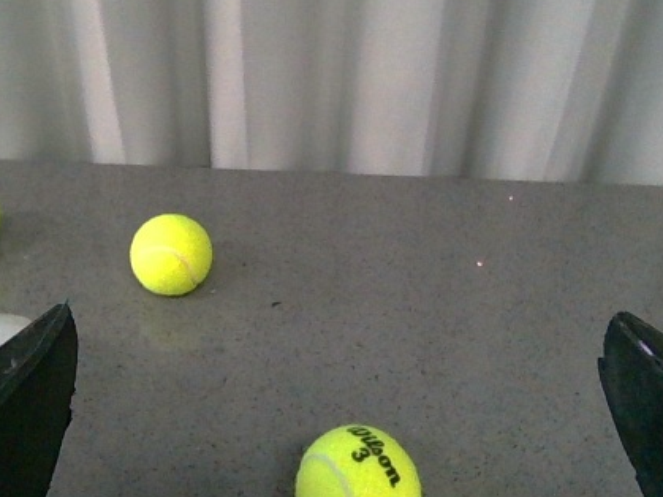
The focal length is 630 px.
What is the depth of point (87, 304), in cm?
52.2
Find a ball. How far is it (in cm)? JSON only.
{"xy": [356, 488], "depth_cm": 31.6}
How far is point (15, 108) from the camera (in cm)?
71.9
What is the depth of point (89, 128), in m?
0.732
